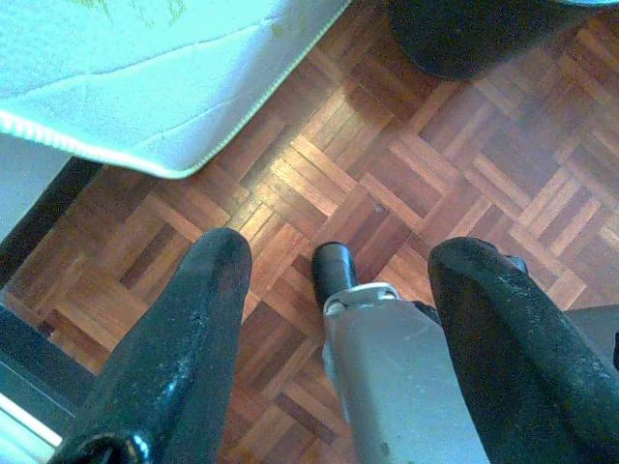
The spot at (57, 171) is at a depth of 548 mm.
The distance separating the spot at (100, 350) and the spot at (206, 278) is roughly 663 mm.
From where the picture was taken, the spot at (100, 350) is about 628 mm away.
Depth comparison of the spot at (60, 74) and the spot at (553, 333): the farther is the spot at (60, 74).
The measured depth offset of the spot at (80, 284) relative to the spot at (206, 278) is 554 mm.
